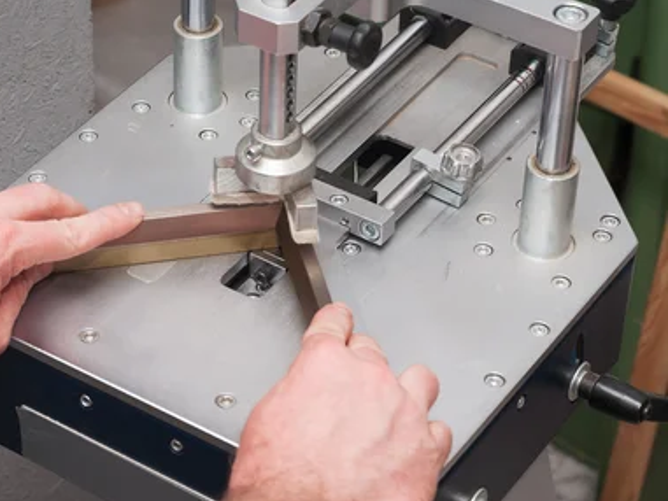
For the vertical metal shaft at (553, 167), the width is 0.1ft.
The camera's distance to the vertical metal shaft at (553, 167) comes out to 4.6ft.
The longest measurement of the vertical metal shaft at (553, 167) is around 0.4ft.
The silver cylinder at (467, 134) sits 4.8ft from the camera.
The real-world distance between the metal clamp at (451, 172) and the vertical metal shaft at (553, 167) is approximately 0.2ft.
